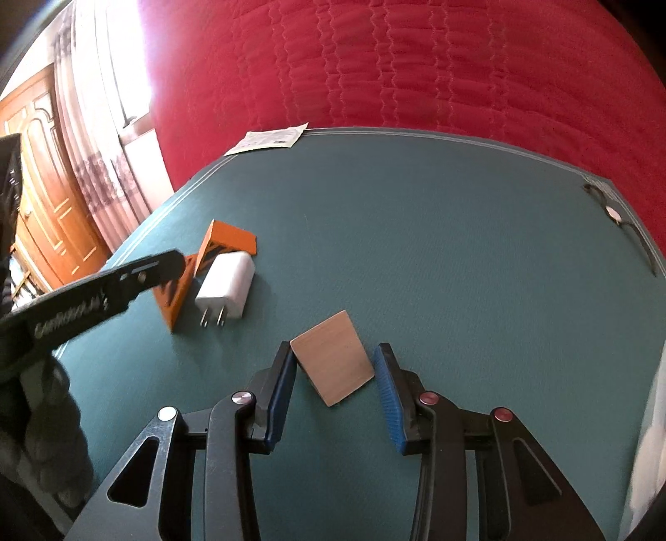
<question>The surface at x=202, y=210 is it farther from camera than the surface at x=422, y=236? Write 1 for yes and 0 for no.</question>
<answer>1</answer>
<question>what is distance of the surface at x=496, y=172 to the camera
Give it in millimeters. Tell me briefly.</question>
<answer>Around 257 millimetres.</answer>
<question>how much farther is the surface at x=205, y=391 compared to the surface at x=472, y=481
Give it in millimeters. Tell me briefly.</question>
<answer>Something like 49 millimetres.</answer>
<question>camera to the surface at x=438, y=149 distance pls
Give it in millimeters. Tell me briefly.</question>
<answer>Its depth is about 312 millimetres.</answer>
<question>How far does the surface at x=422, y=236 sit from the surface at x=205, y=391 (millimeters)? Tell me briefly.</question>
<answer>approx 187 millimetres</answer>
